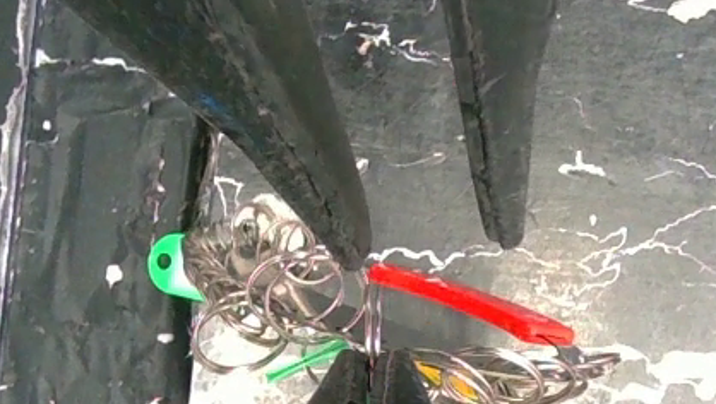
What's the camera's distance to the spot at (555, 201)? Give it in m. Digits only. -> 0.265
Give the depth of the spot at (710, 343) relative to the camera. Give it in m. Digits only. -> 0.255
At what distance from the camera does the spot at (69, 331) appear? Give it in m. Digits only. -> 0.276
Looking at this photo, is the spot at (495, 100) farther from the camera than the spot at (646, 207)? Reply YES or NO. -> NO
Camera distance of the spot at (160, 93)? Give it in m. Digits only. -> 0.282
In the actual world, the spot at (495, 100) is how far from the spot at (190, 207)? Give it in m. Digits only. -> 0.200
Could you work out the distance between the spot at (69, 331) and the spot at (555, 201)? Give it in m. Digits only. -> 0.183
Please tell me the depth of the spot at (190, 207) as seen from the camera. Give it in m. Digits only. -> 0.278
